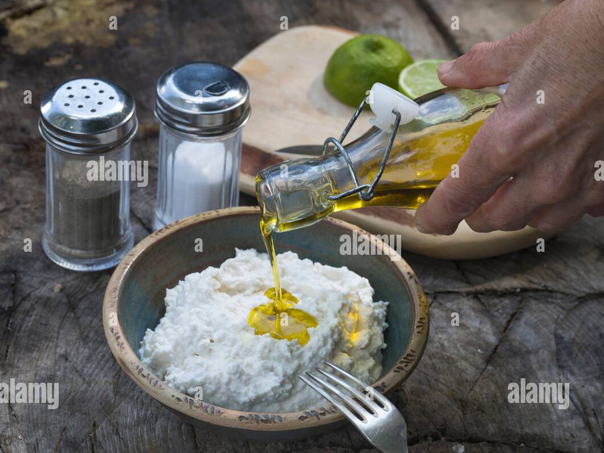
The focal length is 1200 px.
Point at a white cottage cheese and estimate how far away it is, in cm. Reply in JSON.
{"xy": [252, 358], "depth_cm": 51.9}
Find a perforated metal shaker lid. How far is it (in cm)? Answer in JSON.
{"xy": [88, 116], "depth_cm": 56.4}
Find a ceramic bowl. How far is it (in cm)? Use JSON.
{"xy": [219, 247], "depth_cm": 58.7}
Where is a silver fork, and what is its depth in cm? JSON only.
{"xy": [370, 418], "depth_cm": 49.6}
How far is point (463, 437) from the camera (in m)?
0.56
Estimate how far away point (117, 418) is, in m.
0.54
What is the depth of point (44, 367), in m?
0.56
